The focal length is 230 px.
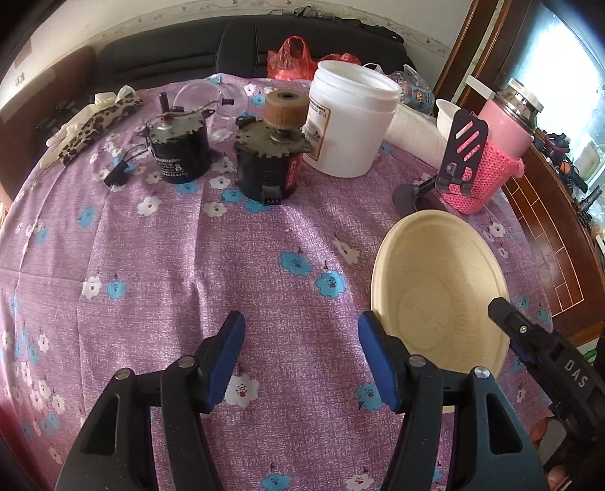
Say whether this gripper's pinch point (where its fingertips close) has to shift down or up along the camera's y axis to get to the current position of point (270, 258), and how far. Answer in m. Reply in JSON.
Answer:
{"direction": "up", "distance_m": 0.032}

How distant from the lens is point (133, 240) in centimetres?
16.4

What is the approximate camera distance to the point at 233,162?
0.222 meters

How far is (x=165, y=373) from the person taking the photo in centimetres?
6.4

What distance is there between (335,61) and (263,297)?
23.4 centimetres

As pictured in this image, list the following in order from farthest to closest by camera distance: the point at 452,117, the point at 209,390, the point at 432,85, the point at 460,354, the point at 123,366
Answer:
the point at 432,85 → the point at 452,117 → the point at 460,354 → the point at 123,366 → the point at 209,390

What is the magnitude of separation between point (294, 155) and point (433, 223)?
0.389 feet

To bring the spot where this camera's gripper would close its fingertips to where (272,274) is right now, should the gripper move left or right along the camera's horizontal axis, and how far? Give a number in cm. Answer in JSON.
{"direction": "left", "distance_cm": 2.2}

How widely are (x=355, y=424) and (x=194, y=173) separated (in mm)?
254

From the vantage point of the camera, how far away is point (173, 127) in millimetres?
163

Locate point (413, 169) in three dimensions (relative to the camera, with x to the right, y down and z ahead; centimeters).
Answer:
(14.8, -11.4, 26.9)

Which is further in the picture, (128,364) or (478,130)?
(478,130)

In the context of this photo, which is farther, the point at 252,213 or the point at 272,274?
the point at 252,213

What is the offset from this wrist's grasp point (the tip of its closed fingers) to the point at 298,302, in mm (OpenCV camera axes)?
(-2, -1, 31)

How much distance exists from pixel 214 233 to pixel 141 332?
0.097 m

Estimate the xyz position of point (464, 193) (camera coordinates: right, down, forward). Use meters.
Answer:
(0.167, -0.063, 0.191)

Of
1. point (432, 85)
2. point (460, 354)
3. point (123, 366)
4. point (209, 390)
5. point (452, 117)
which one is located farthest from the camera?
point (432, 85)

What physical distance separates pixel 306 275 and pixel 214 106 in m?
0.180

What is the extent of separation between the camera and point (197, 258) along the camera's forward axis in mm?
164

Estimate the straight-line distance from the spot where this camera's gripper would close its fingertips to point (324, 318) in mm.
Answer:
35

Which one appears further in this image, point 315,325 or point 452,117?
point 452,117

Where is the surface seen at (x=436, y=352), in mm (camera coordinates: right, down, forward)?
(109, 79, 153)

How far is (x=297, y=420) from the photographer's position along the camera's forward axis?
124mm

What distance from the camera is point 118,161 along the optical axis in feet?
0.673

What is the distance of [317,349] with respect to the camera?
0.149 m

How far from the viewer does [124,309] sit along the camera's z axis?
0.135 metres
